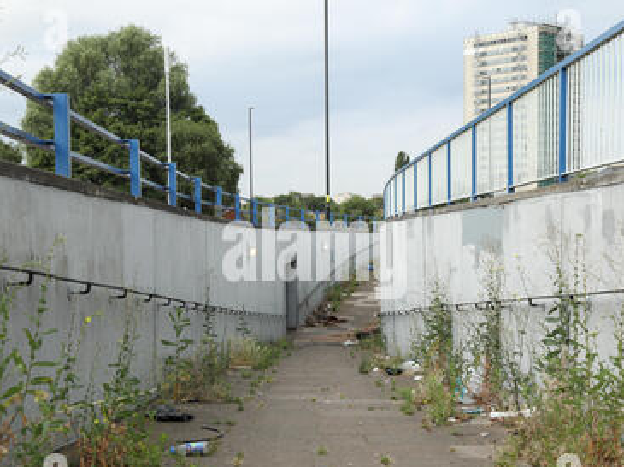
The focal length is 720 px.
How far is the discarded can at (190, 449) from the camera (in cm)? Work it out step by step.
Opposite edges: (170, 448), (210, 448)
Real size ≈ 33.7 cm
Size in pixels = 210 - 170 = 40 px
Distance = focal length · real size / size in pixels = 720 · 33.7 / 40 = 606.6 cm
